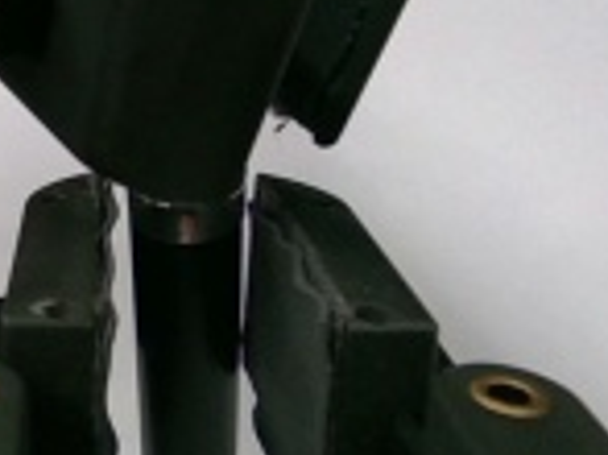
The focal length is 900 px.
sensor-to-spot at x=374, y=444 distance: 3 in
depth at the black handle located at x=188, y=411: 4 in
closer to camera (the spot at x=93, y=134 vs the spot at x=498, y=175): the spot at x=93, y=134
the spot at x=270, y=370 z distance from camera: 3 in
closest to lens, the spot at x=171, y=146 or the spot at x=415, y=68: the spot at x=171, y=146
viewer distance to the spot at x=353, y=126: 13 in
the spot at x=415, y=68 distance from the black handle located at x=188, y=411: 11 in
